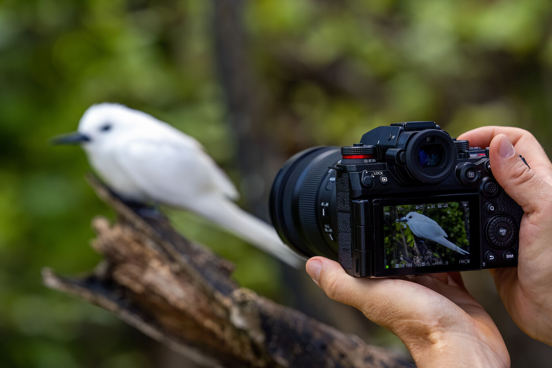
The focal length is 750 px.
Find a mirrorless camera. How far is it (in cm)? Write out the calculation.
Position in the image: (398, 205)
Opposite edges: (272, 194), (521, 214)
Span in pixels = √((521 - 272)² + (214 - 194)²) = 250 px
Actual span ≈ 16.5 cm
Distance = focal length · actual span / span in pixels = 750 · 16.5 / 250 = 49.5 cm
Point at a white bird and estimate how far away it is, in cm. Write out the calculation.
Position in the image: (167, 171)
Opposite edges: (80, 118), (301, 260)
Span in pixels = √((301 - 80)² + (260 - 118)²) = 263 px
Actual span ≈ 27.0 cm
Distance = focal length · actual span / span in pixels = 750 · 27.0 / 263 = 77.0 cm
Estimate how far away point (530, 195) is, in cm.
49.4
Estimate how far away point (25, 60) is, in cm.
102.0
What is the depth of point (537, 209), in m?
0.495
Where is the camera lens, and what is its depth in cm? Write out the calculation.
Position in the image: (306, 200)
Opposite edges: (302, 254), (310, 148)
Span in pixels = √((310 - 302)² + (254 - 148)²) = 106 px
Actual span ≈ 8.4 cm
Distance = focal length · actual span / span in pixels = 750 · 8.4 / 106 = 59.4 cm
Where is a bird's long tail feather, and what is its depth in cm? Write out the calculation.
Position in the image: (246, 227)
Opposite edges: (197, 198), (304, 263)
Span in pixels = √((304 - 197)² + (263 - 198)²) = 125 px
Actual span ≈ 13.5 cm
Distance = focal length · actual span / span in pixels = 750 · 13.5 / 125 = 81.0 cm
